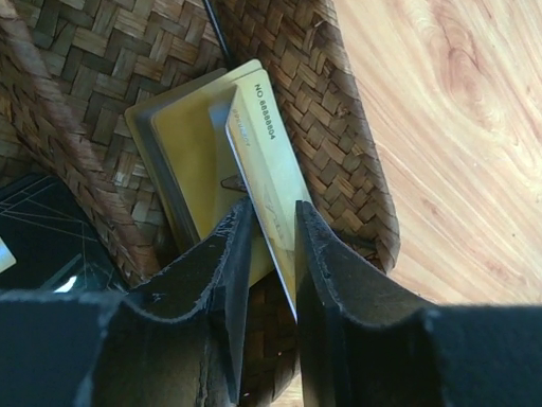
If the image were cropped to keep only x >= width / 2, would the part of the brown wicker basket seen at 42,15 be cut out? yes
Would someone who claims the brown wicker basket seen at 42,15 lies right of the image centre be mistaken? yes
